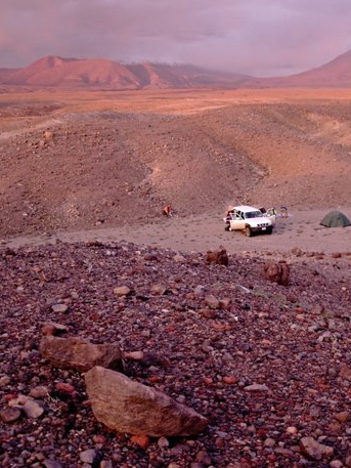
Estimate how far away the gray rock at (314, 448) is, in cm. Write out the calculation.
Edges: (300, 439), (332, 455)
True size ≈ 30.7 cm
Size in pixels = √((332 - 300)² + (455 - 439)²) = 36 px
Focal length ≈ 560 px
Distance = focal length · true size / size in pixels = 560 · 30.7 / 36 = 477.6 cm
